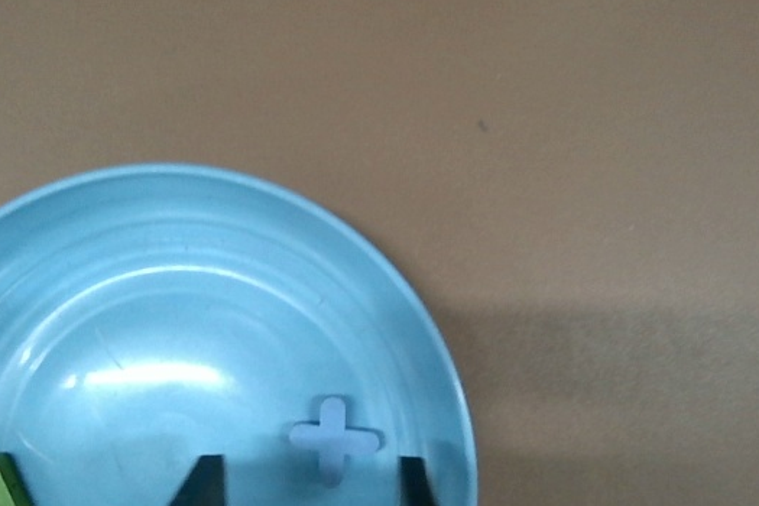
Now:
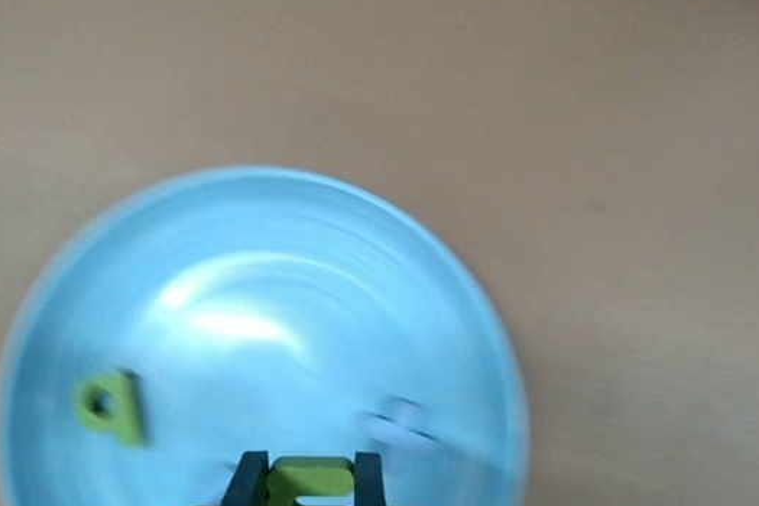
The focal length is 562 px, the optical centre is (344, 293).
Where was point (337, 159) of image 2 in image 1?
[192, 148]
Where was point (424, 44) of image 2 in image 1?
[258, 2]
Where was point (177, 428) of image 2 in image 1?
[74, 505]
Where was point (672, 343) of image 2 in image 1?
[605, 258]
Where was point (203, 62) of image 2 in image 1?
[10, 75]
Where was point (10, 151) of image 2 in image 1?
out of view
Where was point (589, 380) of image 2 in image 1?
[530, 322]
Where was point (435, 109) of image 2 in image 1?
[288, 68]
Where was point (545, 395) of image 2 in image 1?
[488, 350]
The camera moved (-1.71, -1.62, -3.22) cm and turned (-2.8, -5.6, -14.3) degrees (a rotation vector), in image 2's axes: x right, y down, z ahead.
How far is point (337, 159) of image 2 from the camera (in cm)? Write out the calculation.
Match in image 1: (192, 148)
Lens distortion: small
Without the rotation = (192, 148) rotated by (2.8, 5.6, 14.3) degrees = (291, 95)
Parallax in y = 95 - 159 = -64 px
Pixels from centre = 95 - 293 = -198 px
Depth = (focal length * move down - pixels from centre * move ahead) / parallax = (562 * (-1.62) - (-198) * (-3.22)) / (-64) = (-910.44 - 637.56) / (-64) = -1548 / (-64) = 24.2 cm
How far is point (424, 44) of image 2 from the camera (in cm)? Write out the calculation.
Match in image 1: (258, 2)
Lens distortion: small
Without the rotation = (258, 2) rotated by (2.8, 5.6, 14.3) degrees = (391, -38)
Parallax in y = -38 - 44 = -82 px
Pixels from centre = -38 - 293 = -331 px
Depth = (focal length * move down - pixels from centre * move ahead) / parallax = (562 * (-1.62) - (-331) * (-3.22)) / (-82) = (-910.44 - 1065.82) / (-82) = -1976.26 / (-82) = 24.1 cm
